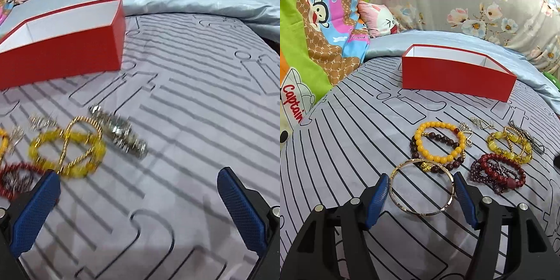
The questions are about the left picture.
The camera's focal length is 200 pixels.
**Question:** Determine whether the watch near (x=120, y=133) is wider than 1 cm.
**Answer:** yes

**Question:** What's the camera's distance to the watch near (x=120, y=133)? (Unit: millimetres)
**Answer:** 188 mm or so.

